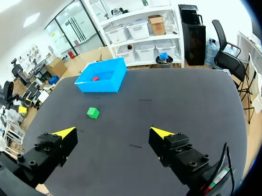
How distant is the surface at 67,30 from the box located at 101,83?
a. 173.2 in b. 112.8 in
a.

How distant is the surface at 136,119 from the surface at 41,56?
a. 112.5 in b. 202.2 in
b.

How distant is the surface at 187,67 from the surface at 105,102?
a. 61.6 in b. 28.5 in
a.

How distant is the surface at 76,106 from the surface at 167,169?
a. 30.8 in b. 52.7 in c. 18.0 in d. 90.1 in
c.

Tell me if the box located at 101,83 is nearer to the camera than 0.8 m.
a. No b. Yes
b.

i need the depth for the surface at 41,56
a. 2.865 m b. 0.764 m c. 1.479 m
a.

